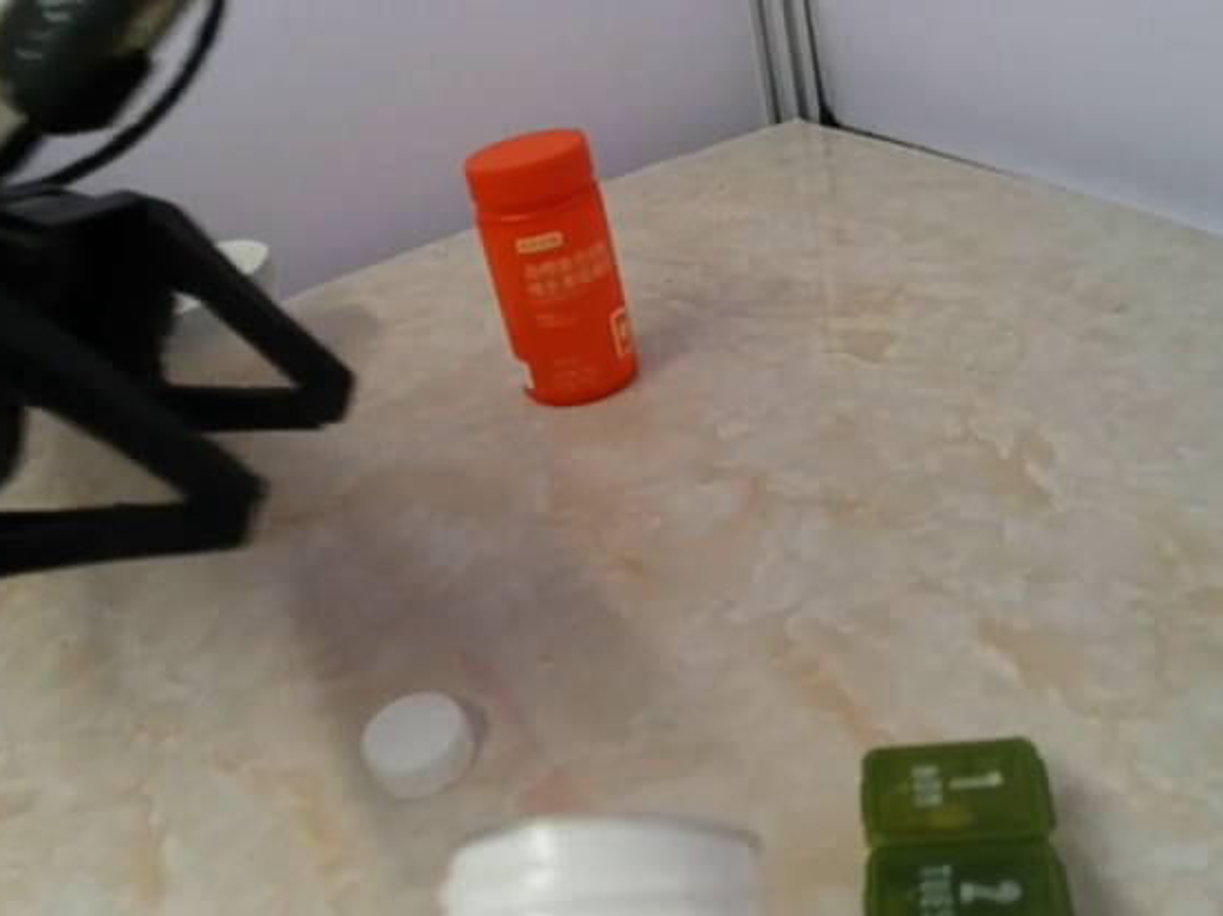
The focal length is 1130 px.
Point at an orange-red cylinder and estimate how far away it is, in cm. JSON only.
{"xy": [546, 232], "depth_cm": 43.6}
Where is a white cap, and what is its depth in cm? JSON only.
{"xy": [418, 740], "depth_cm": 30.7}
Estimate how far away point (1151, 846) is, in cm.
23.9
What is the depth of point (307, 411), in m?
0.30
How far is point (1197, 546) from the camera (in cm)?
31.9
